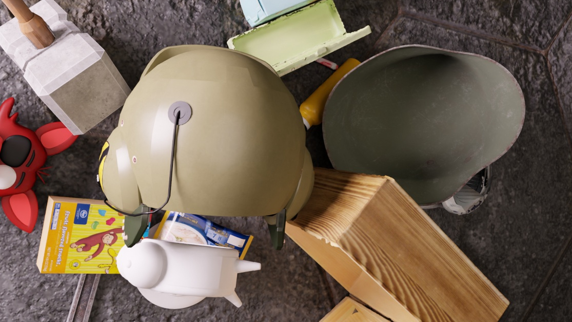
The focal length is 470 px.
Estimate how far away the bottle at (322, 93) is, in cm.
74.2
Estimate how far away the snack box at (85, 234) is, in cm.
61.9
